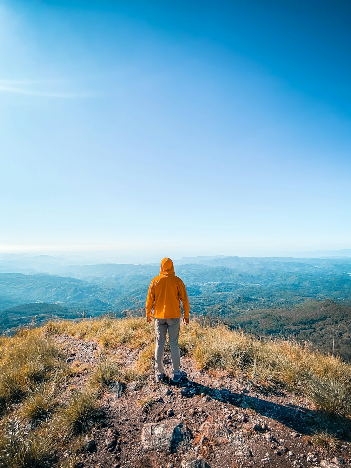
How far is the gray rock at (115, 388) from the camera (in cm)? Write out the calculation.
Opposite edges: (116, 380), (117, 397)
True size ≈ 36.8 cm
Apparent size = √((117 − 116)² + (397 − 380)²) = 17 px
Focal length ≈ 190 px
Depth = focal length × true size ÷ apparent size = 190 × 36.8 ÷ 17 = 411.3 cm
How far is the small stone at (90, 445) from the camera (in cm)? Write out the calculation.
Opposite edges: (90, 437), (90, 451)
True size ≈ 21.5 cm
Apparent size = 451 − 437 = 14 px
Depth = focal length × true size ÷ apparent size = 190 × 21.5 ÷ 14 = 291.8 cm
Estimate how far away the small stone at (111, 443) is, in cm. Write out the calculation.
Opposite edges: (110, 436), (110, 450)
True size ≈ 22.6 cm
Apparent size = 450 − 436 = 14 px
Depth = focal length × true size ÷ apparent size = 190 × 22.6 ÷ 14 = 306.7 cm
